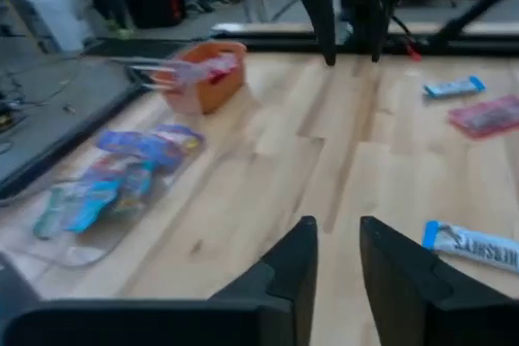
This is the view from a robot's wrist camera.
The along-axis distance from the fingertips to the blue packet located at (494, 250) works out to 0.151 meters.
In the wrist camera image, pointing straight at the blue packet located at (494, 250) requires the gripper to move down.
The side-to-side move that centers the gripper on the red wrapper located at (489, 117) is 0.231 meters right.
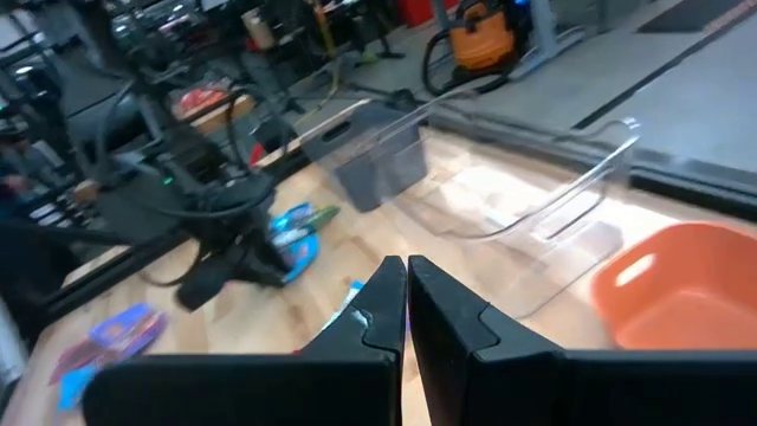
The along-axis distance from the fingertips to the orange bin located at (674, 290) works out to 0.140 meters.
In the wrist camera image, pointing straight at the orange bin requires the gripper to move down.
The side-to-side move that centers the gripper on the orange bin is 0.203 meters right.
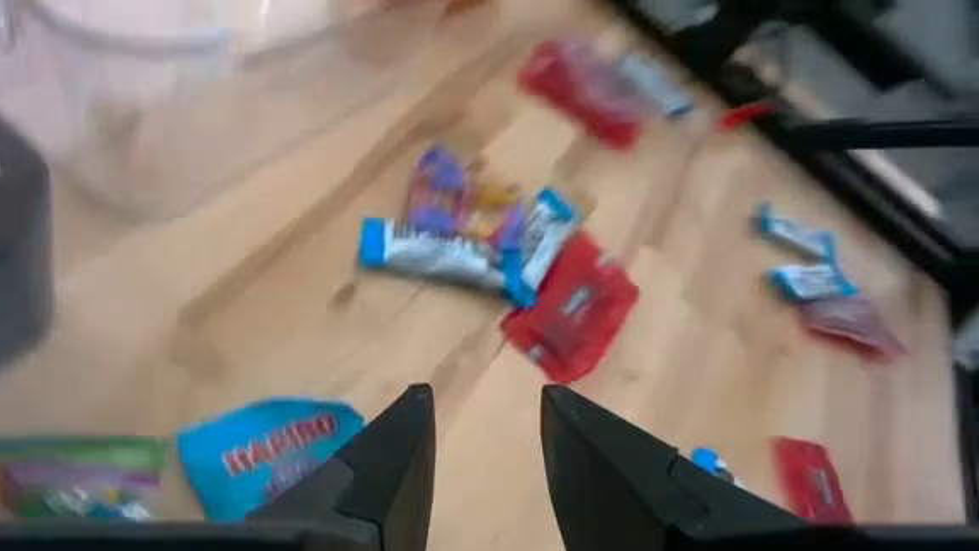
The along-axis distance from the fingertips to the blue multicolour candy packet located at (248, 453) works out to 0.097 meters.
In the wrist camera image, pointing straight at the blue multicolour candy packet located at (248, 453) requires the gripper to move down.
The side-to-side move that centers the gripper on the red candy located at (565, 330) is 0.063 meters right.
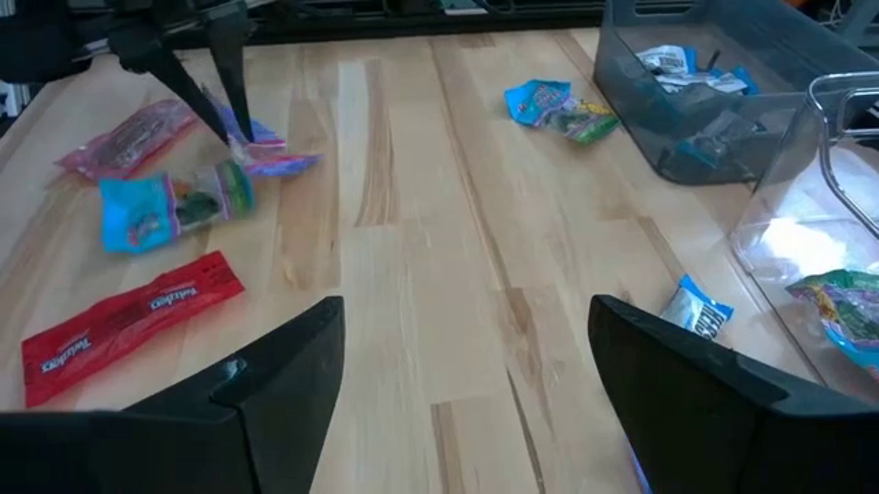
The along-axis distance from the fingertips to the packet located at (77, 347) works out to 0.105 meters.
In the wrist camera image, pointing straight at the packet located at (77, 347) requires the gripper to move down.
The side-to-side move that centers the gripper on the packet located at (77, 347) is 0.203 meters left.
